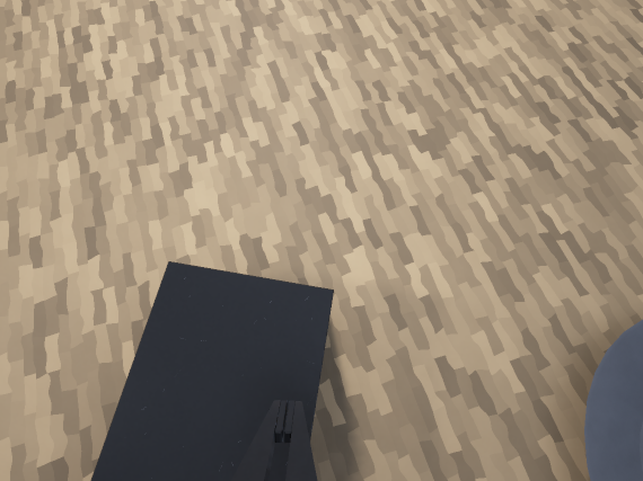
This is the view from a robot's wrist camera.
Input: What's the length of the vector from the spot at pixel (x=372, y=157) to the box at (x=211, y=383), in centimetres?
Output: Between the spot at pixel (x=372, y=157) and the box at (x=211, y=383), the distance is 27.8cm.
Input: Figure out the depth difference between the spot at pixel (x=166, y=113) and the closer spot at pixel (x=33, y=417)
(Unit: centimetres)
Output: The extra depth of the spot at pixel (x=166, y=113) over the spot at pixel (x=33, y=417) is 13.8cm.
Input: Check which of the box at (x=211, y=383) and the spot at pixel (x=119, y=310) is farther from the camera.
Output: Comparing how far the box at (x=211, y=383) and the spot at pixel (x=119, y=310) are from the camera, the farther is the spot at pixel (x=119, y=310).
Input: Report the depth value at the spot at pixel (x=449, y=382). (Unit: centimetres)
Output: The distance from the camera to the spot at pixel (x=449, y=382) comes out to 27.3cm.
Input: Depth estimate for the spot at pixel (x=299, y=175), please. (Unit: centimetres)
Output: From the viewpoint of this photo, the spot at pixel (x=299, y=175) is 35.5cm away.
